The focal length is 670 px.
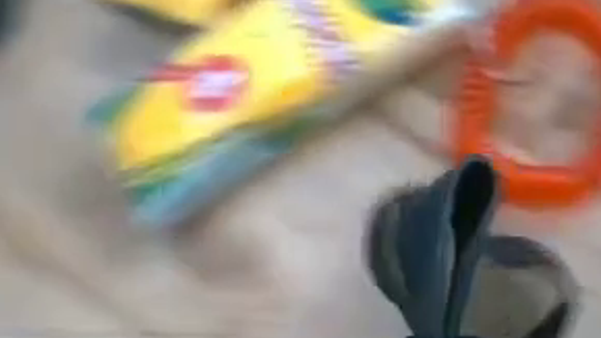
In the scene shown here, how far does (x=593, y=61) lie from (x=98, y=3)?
14.3 centimetres

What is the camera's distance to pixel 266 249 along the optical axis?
0.178 metres

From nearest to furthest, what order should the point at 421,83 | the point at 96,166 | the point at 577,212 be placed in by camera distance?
the point at 577,212 → the point at 421,83 → the point at 96,166

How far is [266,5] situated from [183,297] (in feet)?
0.255

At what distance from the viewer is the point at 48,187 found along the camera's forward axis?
202 mm

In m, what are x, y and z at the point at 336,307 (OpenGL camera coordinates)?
(0.009, -0.035, -0.168)

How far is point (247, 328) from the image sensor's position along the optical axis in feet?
0.568

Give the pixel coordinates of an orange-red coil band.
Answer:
(546, 96)

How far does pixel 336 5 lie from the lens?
168 mm

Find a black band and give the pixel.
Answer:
(440, 243)

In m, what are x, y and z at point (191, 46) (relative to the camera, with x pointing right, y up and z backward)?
(-0.026, 0.030, -0.177)

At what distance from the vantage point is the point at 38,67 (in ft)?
0.703

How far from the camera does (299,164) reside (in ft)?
0.596

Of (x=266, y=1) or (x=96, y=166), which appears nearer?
(x=266, y=1)

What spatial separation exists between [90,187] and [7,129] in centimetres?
3.4

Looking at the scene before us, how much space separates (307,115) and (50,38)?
3.57 inches

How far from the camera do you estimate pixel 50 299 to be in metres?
0.192

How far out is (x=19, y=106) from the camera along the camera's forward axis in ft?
0.696

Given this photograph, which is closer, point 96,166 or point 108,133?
point 108,133
